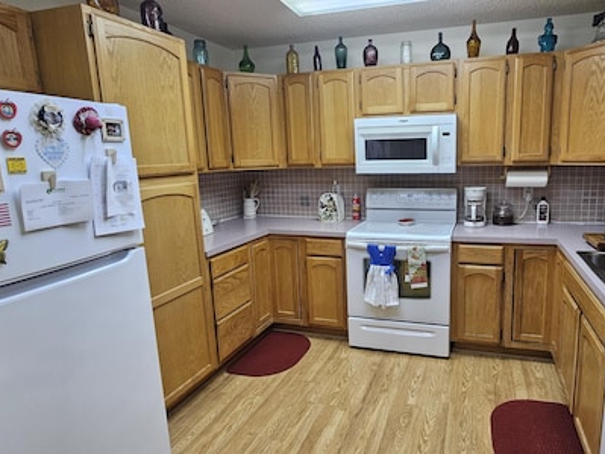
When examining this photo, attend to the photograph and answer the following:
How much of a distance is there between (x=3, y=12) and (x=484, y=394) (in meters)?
2.88

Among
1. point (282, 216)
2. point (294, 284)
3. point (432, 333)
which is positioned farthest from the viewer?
point (282, 216)

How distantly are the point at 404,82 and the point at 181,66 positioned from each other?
4.65 ft

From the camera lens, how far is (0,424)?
1260 millimetres

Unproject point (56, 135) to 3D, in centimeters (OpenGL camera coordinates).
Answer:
(-76, 29, -142)

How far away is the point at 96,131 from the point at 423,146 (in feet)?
6.27

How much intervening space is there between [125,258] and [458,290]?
197cm

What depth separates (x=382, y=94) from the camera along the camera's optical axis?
278 centimetres

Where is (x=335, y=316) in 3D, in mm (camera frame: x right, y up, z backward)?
(269, -668, -2976)

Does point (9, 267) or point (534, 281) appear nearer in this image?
point (9, 267)

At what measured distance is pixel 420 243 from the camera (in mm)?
2530

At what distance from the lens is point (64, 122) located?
144cm

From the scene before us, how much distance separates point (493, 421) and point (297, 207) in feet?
7.40

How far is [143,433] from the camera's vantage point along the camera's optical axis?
5.66 feet

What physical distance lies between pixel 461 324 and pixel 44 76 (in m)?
2.62

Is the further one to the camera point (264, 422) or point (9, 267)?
point (264, 422)

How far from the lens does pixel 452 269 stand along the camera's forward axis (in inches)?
100

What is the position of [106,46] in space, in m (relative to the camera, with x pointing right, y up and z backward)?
(-0.80, 0.76, -1.84)

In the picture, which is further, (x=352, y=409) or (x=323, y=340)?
(x=323, y=340)

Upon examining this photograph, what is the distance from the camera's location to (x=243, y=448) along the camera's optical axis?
2.01 metres

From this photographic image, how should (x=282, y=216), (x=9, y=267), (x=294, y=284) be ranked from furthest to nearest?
1. (x=282, y=216)
2. (x=294, y=284)
3. (x=9, y=267)

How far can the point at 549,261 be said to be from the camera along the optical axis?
2282 millimetres

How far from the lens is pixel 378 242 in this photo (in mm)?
2655
